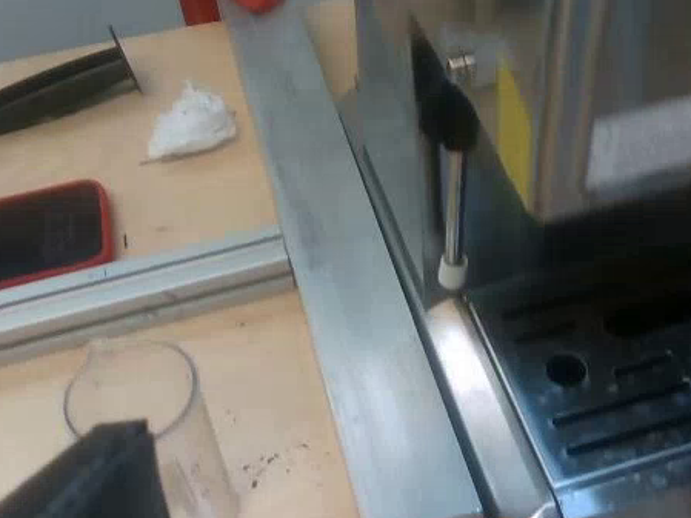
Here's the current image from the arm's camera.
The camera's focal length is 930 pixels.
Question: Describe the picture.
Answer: A steel espresso machine with a steam wand and drip tray stands beside a wooden surface crossed by metal bars, holding a red-cased phone, a crumpled white item and a clear container.

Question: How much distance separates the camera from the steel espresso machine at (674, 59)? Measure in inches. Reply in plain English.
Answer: It's about 8.8 in away.

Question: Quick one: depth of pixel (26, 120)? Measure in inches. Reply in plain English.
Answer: Depth: 25.9 in.

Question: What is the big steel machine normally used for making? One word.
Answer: Coffee

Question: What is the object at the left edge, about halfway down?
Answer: It is a phone with a red case.

